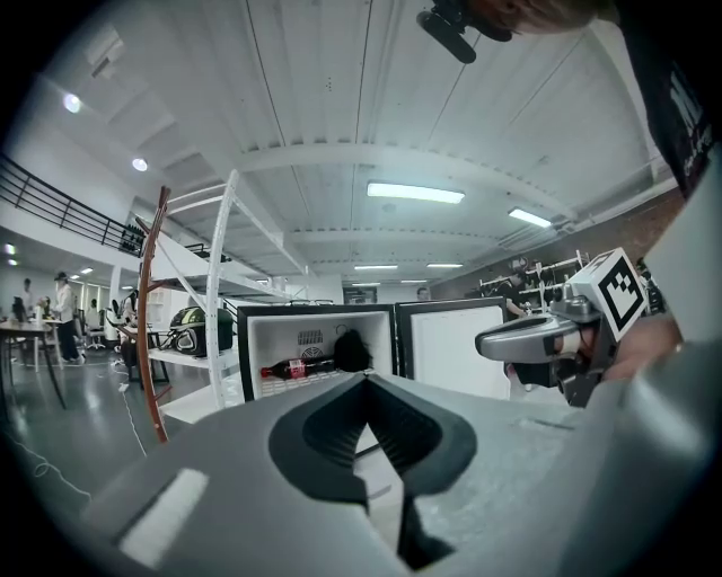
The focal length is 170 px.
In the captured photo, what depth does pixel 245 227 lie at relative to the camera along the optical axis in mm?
1016

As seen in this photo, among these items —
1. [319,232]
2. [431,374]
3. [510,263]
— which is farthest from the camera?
[510,263]

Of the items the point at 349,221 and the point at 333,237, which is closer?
the point at 349,221

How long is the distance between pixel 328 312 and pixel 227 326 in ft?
2.79

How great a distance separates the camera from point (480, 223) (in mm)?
2953

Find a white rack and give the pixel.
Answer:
[222,294]

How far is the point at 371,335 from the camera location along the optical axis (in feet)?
1.84

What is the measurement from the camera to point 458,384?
0.44m

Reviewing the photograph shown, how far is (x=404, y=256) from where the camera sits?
4530mm

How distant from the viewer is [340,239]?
3.32m

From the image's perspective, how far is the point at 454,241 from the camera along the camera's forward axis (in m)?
3.57

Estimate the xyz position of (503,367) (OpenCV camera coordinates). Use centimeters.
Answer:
(49.1, 27.2, 45.6)

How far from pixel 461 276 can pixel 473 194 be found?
321.2 centimetres

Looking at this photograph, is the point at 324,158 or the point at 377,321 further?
the point at 324,158

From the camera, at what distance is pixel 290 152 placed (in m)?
1.36

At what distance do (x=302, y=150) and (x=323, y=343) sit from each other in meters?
1.83

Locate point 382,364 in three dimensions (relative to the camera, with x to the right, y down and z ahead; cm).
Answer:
(6.8, 23.7, 50.9)

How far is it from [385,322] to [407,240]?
342.0cm
